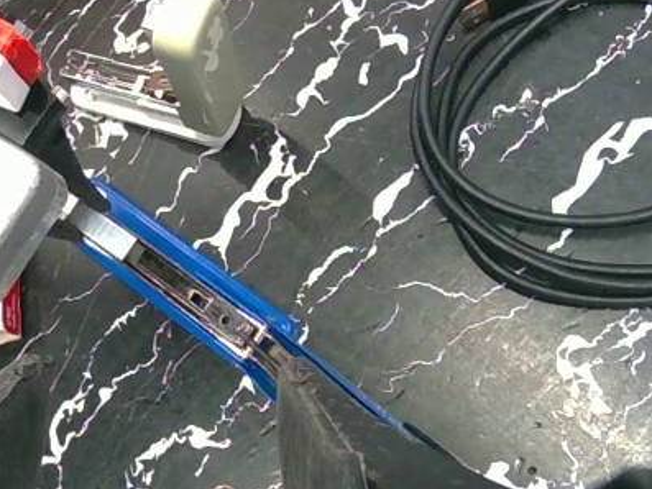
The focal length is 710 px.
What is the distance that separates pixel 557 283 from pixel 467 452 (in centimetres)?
7.6

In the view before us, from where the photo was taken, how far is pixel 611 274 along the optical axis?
0.294 meters

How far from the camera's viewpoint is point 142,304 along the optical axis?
35.0 cm

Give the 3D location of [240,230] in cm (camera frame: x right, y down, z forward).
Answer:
(-4.2, -0.7, 34.7)

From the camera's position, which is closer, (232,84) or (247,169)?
(232,84)

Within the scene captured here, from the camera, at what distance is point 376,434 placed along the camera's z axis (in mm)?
100

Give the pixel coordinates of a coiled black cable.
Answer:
(647, 100)

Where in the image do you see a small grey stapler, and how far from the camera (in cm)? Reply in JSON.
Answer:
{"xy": [196, 43], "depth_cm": 25.2}

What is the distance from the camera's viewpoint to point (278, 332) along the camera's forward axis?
302mm

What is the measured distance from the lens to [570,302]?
29.6 centimetres

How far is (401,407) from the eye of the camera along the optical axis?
0.304 metres

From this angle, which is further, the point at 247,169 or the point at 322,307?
the point at 247,169

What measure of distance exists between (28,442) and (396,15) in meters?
0.291

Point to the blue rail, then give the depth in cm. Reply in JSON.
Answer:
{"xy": [188, 289], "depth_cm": 31.7}

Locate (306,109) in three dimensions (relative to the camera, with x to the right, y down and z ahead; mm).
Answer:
(-11, -66, 356)

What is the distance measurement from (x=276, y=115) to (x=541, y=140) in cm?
12.1

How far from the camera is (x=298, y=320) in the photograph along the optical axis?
0.326 meters

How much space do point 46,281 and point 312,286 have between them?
0.490 feet

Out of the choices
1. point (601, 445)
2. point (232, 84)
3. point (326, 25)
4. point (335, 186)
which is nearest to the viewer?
point (601, 445)

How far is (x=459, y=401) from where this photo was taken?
0.299m
